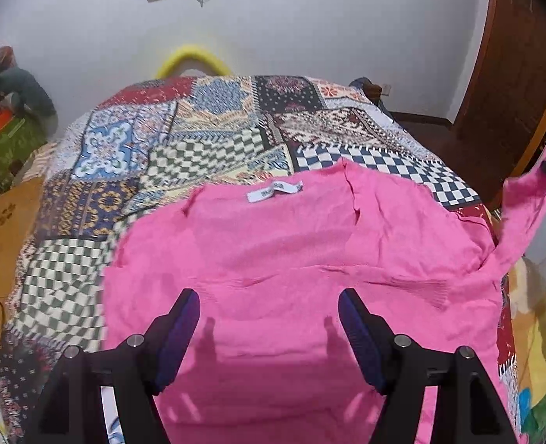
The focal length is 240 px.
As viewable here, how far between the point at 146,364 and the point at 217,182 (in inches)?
9.42

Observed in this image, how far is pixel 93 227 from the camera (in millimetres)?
302

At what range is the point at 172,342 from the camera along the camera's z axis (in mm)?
76

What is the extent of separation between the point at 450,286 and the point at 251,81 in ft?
1.798

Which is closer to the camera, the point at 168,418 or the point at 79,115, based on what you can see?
the point at 168,418

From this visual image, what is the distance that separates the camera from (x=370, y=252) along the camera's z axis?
0.559 ft

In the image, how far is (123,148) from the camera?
1.239 ft

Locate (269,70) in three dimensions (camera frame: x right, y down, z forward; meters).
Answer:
(-0.014, -0.845, 1.144)

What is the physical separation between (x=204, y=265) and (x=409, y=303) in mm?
156

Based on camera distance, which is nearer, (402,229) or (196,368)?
(196,368)

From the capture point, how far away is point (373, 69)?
1.241m

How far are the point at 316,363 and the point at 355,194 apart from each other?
0.165m

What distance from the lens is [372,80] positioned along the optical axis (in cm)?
131.4

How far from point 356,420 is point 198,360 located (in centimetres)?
10.9

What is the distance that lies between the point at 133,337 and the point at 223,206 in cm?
16.3

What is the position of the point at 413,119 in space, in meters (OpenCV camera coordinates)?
(1.171, -0.867, 1.625)

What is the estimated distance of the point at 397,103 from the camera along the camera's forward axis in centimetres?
149.6

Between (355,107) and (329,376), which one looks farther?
(355,107)

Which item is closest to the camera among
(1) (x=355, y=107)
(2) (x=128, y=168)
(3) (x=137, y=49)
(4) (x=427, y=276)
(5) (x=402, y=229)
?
(4) (x=427, y=276)

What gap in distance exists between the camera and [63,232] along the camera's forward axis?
0.273 m

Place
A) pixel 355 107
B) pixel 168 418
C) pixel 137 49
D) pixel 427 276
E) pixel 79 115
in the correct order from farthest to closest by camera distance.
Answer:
pixel 79 115
pixel 137 49
pixel 355 107
pixel 427 276
pixel 168 418

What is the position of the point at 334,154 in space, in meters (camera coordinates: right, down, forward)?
(0.073, -0.081, 0.271)

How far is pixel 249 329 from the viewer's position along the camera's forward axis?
0.143 metres
